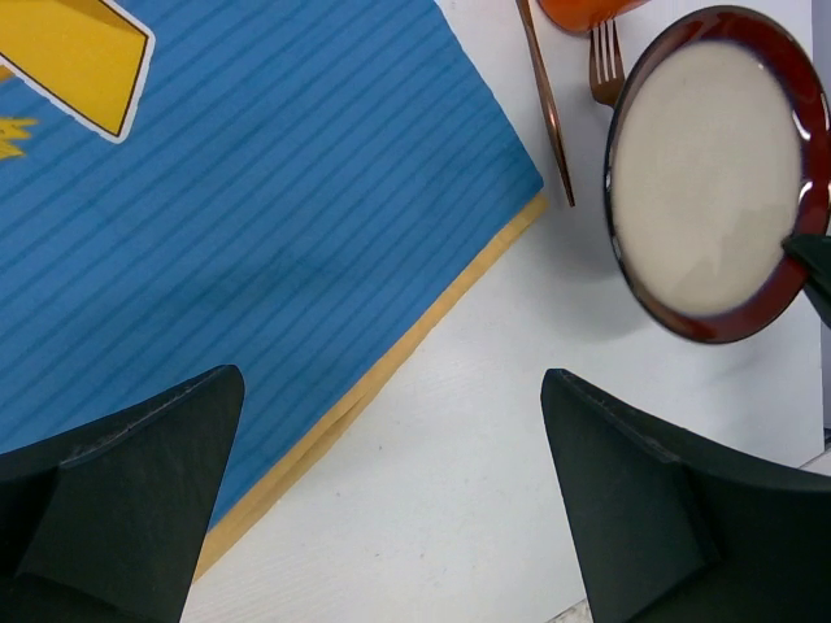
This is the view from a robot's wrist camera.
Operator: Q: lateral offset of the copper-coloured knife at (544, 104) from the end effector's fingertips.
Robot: 10.6cm right
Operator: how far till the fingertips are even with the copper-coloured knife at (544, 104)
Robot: 28.8cm
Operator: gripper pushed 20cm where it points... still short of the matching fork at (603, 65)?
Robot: yep
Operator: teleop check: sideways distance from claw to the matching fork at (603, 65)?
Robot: 15.8cm right
